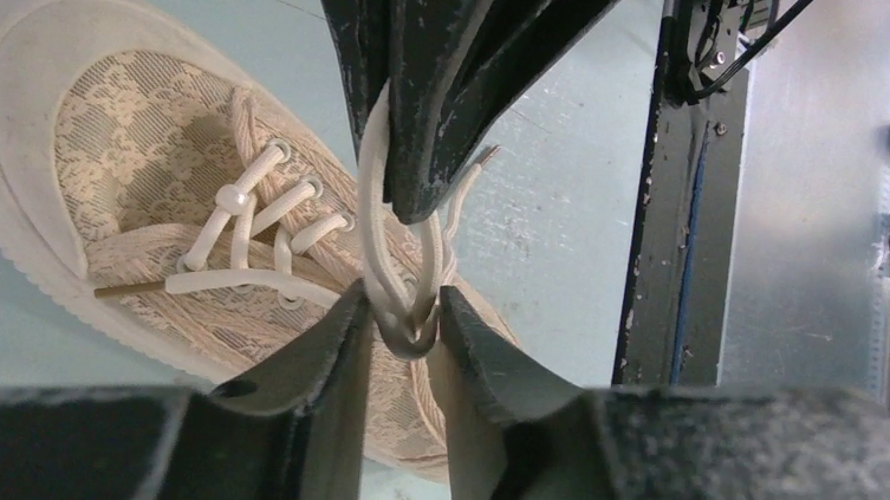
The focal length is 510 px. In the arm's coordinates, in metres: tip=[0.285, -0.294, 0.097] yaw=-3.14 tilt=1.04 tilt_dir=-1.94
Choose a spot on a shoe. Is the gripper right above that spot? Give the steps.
Shoe: at (141, 173)
Going straight down, the gripper lands at: (402, 294)
Gap right in the image ≈ -0.066 m
Gap up in the image ≈ 0.038 m
Image right, in the arm's axes = (cos(yaw), sin(yaw)) = (cos(-3.14), sin(-3.14)) = (-1.000, -0.002)
Image up, in the arm's axes = (-sin(yaw), cos(yaw)) = (0.002, -1.000)
Move = gap right × image right + gap up × image up = -0.066 × (-1.000, -0.002) + 0.038 × (0.002, -1.000) = (0.066, -0.038) m
New position = tip + move = (0.285, -0.294) + (0.066, -0.038) = (0.351, -0.332) m
Distance to move = √(0.066² + (-0.038)²) = 0.076 m
Lined up (within 0.02 m)? 0.076 ≥ 0.02, so no
